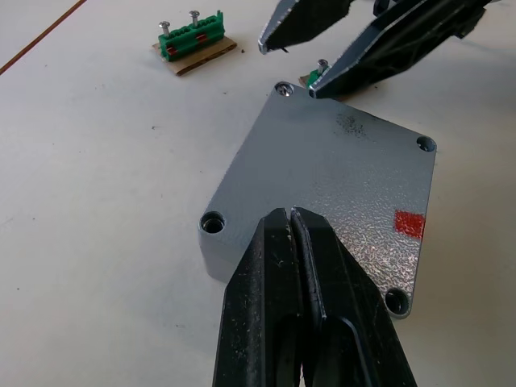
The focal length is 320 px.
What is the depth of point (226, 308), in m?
0.062
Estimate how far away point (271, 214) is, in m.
0.094
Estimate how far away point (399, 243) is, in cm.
10.6
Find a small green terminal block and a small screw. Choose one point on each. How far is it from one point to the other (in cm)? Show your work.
Small green terminal block: at (183, 40), depth ≈ 20.2 cm
Small screw: at (164, 24), depth ≈ 18.9 cm
Offset in the image plane ≈ 1.0 cm
Depth offset = 20.2 - 18.9 = 1.3 cm
Straight-line distance = √(offset in the image plane² + depth offset²) = √(1.0² + 1.3²) = 1.6 cm
